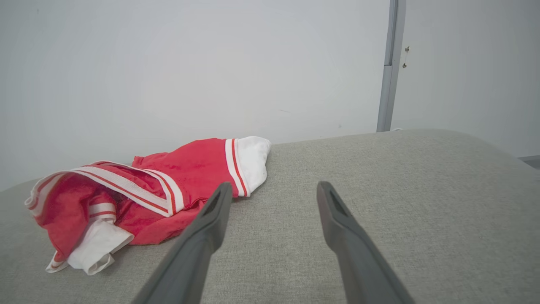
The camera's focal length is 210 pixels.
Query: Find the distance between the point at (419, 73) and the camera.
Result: 54.9 centimetres.
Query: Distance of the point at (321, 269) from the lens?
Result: 18.4 centimetres.
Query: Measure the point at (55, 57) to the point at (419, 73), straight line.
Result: 92.8 centimetres.
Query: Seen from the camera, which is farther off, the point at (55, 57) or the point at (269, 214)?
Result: The point at (55, 57).
